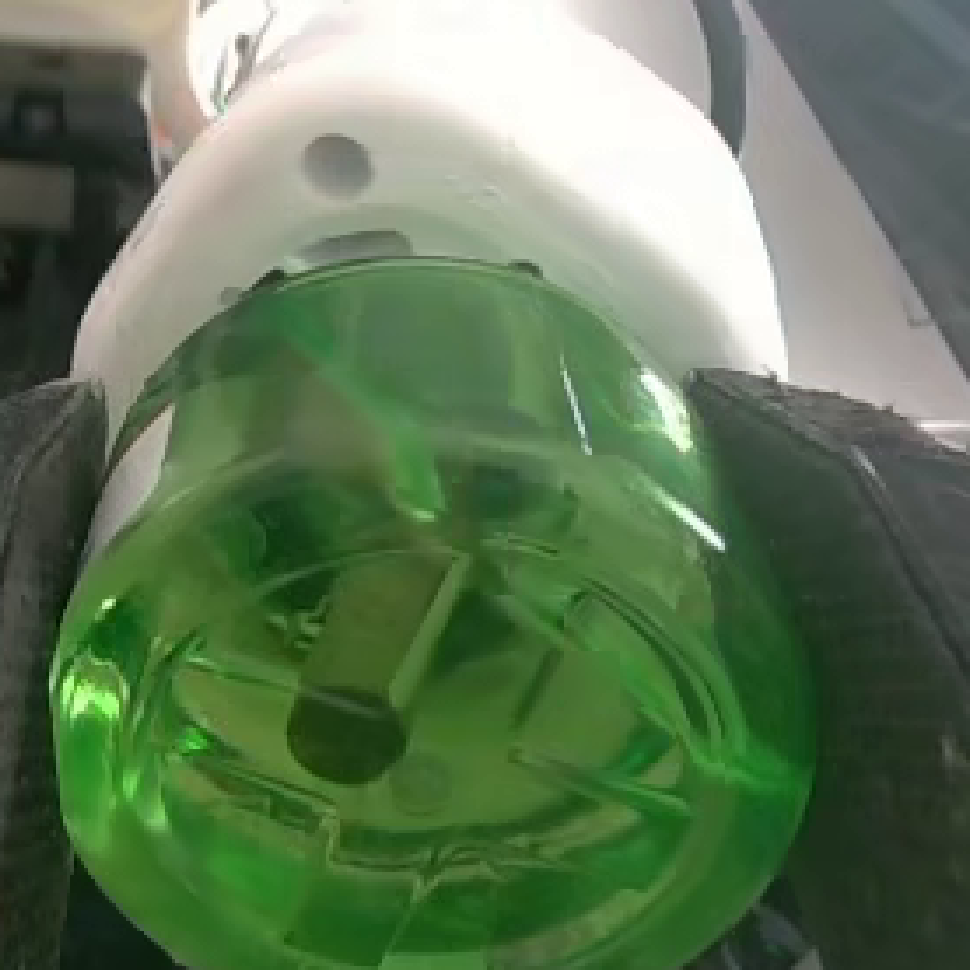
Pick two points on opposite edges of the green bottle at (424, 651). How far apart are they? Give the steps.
Actual size ≈ 4.1 cm
Opposite edges: (126, 522), (801, 814)
Size in pixels = √((801 - 126)² + (814 - 522)²) = 735 px
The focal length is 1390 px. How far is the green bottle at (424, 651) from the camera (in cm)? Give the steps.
Distance from the camera = focal length × actual size / size in pixels = 1390 × 4.1 / 735 = 7.8 cm
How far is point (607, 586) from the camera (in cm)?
7.5
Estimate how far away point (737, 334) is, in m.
0.105
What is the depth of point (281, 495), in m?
0.075
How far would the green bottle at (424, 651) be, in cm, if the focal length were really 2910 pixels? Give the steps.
Distance from the camera = focal length × actual size / size in pixels = 2910 × 4.1 / 735 = 16.2 cm
